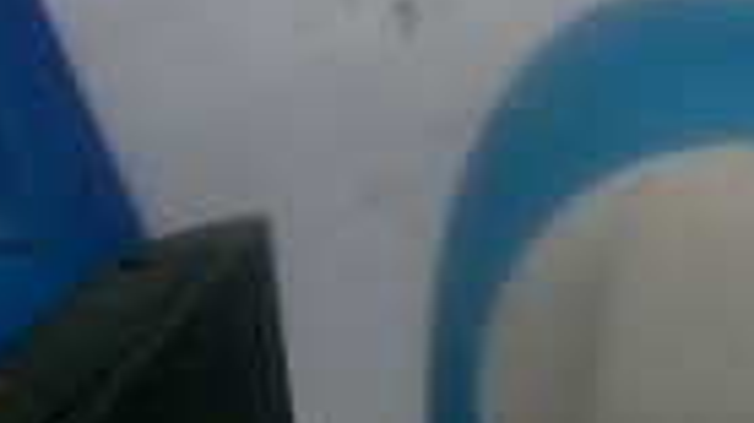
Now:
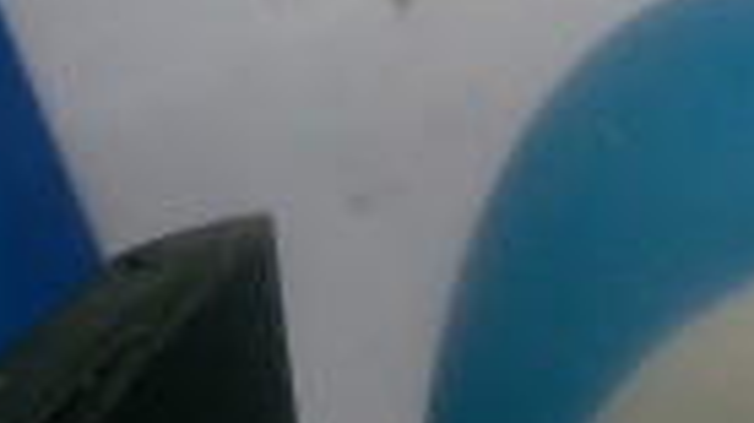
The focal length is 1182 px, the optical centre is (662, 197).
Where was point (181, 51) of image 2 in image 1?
[217, 70]
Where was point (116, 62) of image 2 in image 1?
[161, 82]
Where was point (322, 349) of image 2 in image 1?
[348, 326]
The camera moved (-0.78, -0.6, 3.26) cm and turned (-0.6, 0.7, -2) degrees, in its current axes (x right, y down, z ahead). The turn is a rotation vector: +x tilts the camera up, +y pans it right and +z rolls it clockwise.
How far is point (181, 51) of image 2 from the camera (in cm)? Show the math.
Same point in image 1: (217, 70)
Lens distortion: small
Without the rotation = (217, 70) rotated by (0.6, -0.7, 2) degrees = (205, 41)
Parallax in x = 205 - 181 = 24 px
Pixels from centre = 205 - 662 = -457 px
Depth = (focal length * move right - pixels from centre * move ahead) / parallax = (1182 * (-0.78) - (-457) * 3.26) / 24 = (-921.96 - (-1489.82)) / 24 = 567.86 / 24 = 23.7 cm
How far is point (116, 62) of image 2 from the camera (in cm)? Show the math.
Same point in image 1: (161, 82)
Lens distortion: small
Without the rotation = (161, 82) rotated by (0.6, -0.7, 2) degrees = (148, 51)
Parallax in x = 148 - 116 = 32 px
Pixels from centre = 148 - 662 = -514 px
Depth = (focal length * move right - pixels from centre * move ahead) / parallax = (1182 * (-0.78) - (-514) * 3.26) / 32 = (-921.96 - (-1675.64)) / 32 = 753.68 / 32 = 23.6 cm
